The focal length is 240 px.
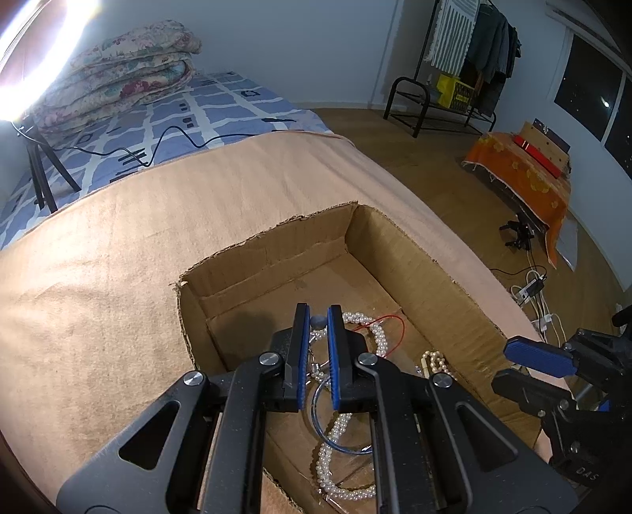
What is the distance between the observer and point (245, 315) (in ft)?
0.618

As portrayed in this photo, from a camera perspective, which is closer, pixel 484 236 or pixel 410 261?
pixel 410 261

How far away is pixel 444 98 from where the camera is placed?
146.2cm

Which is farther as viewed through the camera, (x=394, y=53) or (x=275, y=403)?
(x=394, y=53)

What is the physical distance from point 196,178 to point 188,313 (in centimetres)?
23.7

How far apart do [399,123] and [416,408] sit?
6.343ft

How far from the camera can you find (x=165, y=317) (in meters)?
0.179

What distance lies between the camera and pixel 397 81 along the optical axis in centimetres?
135.0

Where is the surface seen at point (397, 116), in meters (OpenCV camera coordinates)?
(0.654, -1.068, 1.674)

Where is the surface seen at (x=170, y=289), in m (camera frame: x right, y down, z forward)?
(-0.137, 0.037, 0.198)

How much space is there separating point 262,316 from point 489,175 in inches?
62.36

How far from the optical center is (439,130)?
5.600 feet

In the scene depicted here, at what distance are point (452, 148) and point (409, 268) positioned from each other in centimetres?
176.4

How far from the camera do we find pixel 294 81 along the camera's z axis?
1326mm

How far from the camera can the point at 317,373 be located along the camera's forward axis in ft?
0.533

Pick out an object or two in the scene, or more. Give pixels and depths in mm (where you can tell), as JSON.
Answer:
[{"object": "tan blanket", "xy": [119, 257], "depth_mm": 205}, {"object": "blue checked bedsheet", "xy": [221, 107], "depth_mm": 563}, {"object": "folded floral quilt", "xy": [126, 67]}]

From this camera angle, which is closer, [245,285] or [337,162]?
[245,285]

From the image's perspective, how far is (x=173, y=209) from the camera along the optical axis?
0.859 ft
